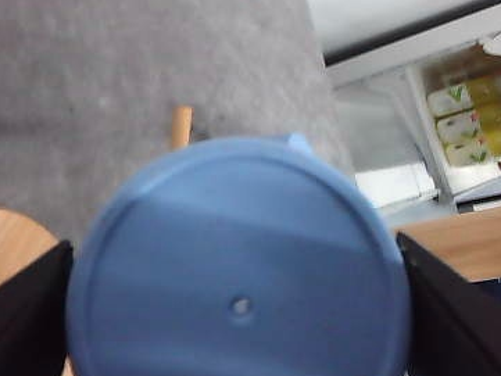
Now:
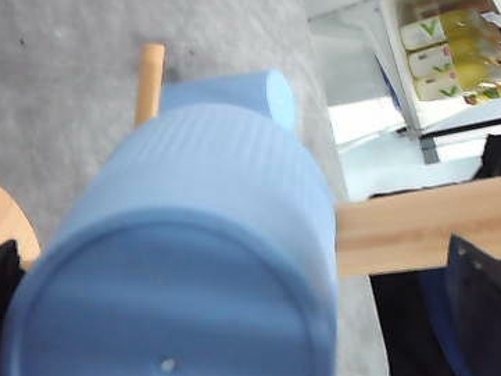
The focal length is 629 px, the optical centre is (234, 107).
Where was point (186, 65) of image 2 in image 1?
[216, 130]
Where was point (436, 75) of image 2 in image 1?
[465, 141]
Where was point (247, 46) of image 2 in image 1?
[273, 113]
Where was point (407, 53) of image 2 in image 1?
[435, 119]
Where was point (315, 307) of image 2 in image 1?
moved
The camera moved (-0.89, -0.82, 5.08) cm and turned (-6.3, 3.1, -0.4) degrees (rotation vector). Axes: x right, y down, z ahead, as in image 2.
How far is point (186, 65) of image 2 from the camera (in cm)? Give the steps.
Same point in image 1: (216, 130)
Lens distortion: small
Without the rotation = (216, 130) rotated by (6.3, -3.1, 0.4) degrees = (182, 60)
Parallax in y = 60 − 65 = -5 px, too small to triangulate
Depth by eye ≈ 61.4 cm
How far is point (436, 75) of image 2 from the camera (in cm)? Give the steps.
Same point in image 1: (465, 141)
Lens distortion: small
Without the rotation = (465, 141) rotated by (6.3, -3.1, 0.4) degrees = (427, 73)
Parallax in x = 427 − 436 = -9 px, too small to triangulate
Depth by eye ≈ 160.5 cm
